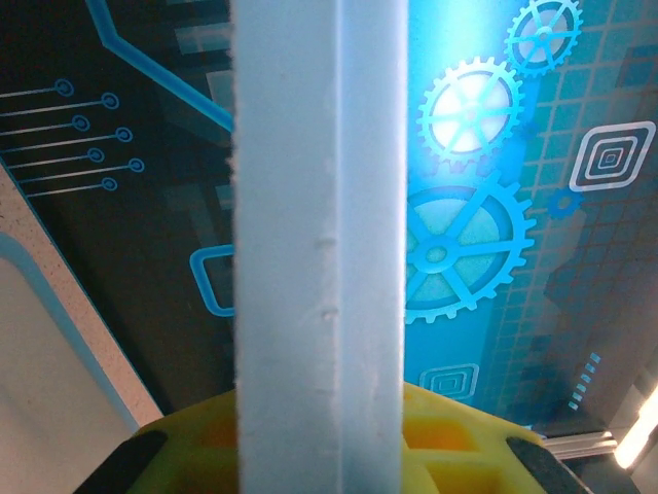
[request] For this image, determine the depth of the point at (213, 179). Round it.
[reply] 0.48 m
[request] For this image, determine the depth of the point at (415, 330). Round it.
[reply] 0.68 m
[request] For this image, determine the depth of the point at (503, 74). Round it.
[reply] 0.44 m
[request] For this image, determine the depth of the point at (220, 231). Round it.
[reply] 0.52 m
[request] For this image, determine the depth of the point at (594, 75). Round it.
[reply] 0.45 m
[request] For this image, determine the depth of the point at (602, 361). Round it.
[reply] 0.78 m
